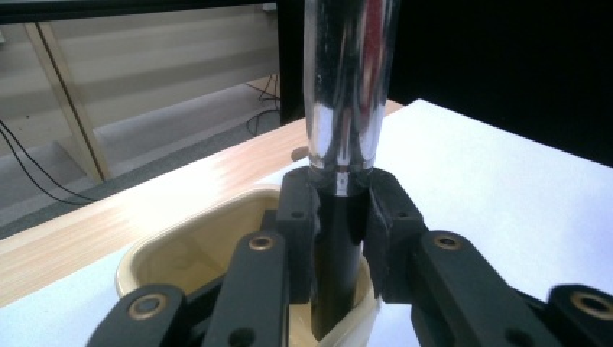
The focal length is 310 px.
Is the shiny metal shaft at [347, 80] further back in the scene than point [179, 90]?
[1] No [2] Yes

[1] No

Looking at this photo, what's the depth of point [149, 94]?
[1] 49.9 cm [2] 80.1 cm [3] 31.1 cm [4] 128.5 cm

[4] 128.5 cm

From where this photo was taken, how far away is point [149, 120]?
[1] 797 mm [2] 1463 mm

[2] 1463 mm

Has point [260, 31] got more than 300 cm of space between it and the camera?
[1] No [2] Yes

[1] No

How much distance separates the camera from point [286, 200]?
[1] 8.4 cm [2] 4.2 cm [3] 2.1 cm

[1] 8.4 cm

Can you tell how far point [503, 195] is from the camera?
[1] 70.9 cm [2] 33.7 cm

[2] 33.7 cm

